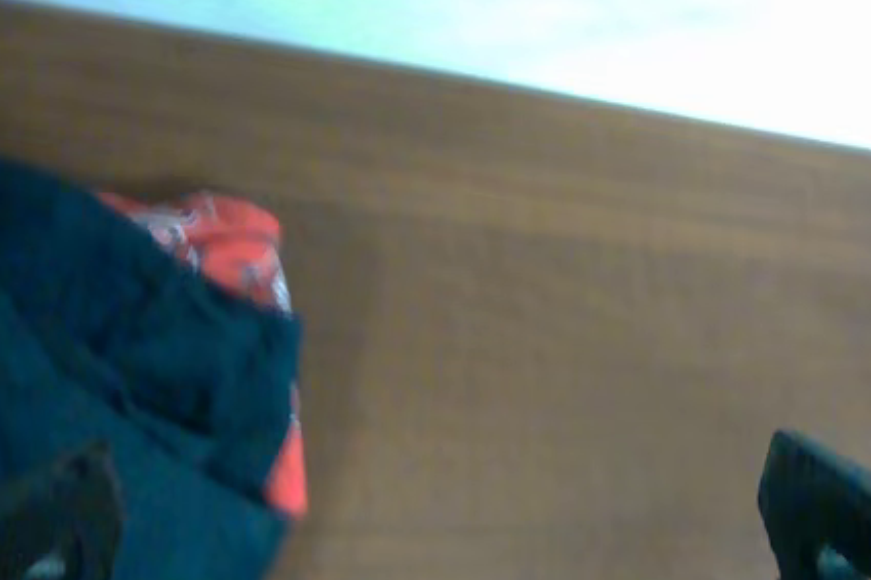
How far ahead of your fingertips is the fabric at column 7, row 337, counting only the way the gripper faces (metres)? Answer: Around 0.179 m.
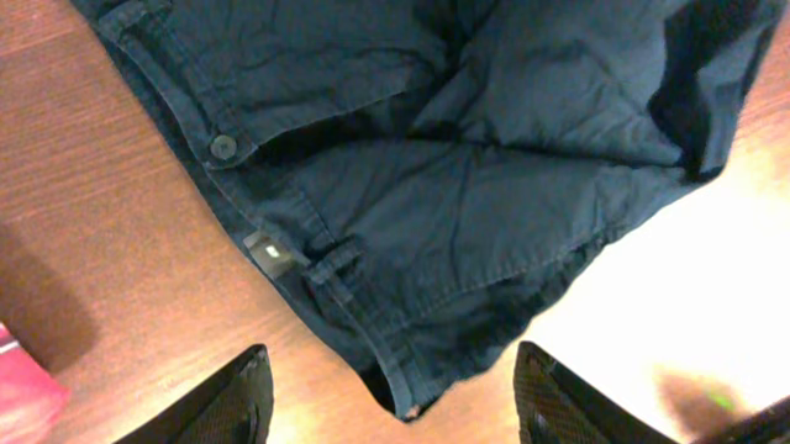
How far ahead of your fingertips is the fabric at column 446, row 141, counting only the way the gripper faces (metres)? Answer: Around 0.210 m.
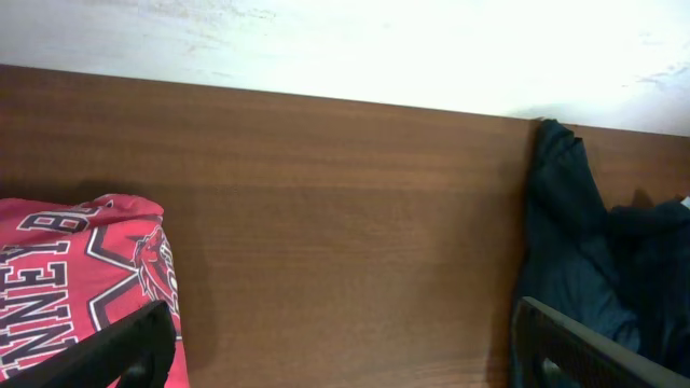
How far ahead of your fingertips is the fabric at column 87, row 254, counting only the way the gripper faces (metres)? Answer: Around 0.178 m.
